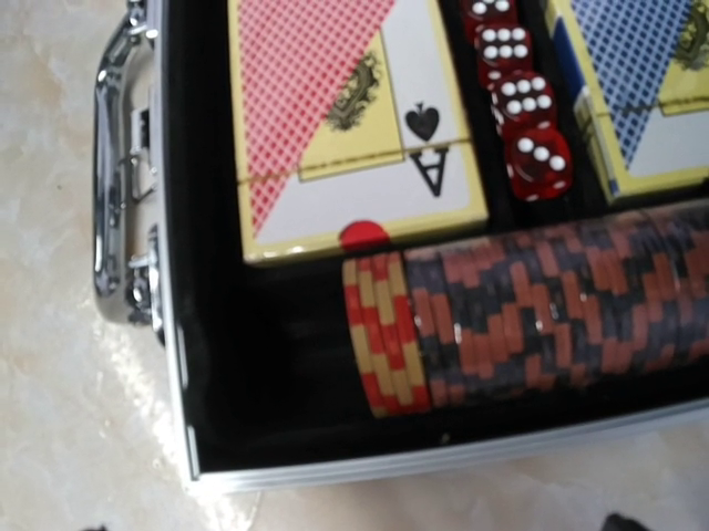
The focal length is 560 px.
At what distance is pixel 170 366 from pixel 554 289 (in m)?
0.09

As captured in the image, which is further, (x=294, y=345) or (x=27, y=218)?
(x=27, y=218)

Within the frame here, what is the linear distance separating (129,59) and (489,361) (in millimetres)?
164

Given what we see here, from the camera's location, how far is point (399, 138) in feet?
0.48

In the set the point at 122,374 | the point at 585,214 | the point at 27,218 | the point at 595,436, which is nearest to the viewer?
the point at 595,436

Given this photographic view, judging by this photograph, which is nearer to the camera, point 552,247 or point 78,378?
point 552,247

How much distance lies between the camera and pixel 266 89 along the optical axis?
15.9 cm

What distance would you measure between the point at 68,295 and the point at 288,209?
9.4 centimetres

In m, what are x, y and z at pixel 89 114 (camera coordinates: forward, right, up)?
(0.202, -0.100, 0.058)

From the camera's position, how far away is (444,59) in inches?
5.91

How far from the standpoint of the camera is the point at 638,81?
139 millimetres

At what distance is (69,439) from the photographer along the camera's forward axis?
17.4 centimetres

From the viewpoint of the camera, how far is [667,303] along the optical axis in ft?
0.36

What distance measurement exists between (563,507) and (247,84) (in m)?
0.15

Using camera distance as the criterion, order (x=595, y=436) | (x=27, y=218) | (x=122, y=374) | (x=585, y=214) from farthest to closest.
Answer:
(x=27, y=218) > (x=122, y=374) > (x=585, y=214) > (x=595, y=436)

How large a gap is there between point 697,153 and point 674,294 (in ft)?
0.16

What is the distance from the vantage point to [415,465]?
123 mm

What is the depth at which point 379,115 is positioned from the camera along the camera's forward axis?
150 mm

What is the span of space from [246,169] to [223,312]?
0.04m

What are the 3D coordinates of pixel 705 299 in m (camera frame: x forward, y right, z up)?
(0.108, 0.076, -0.007)

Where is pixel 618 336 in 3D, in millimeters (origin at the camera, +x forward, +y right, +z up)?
(112, 57, -15)

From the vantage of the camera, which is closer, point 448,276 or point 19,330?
point 448,276

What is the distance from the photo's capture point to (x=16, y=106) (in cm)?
21.1
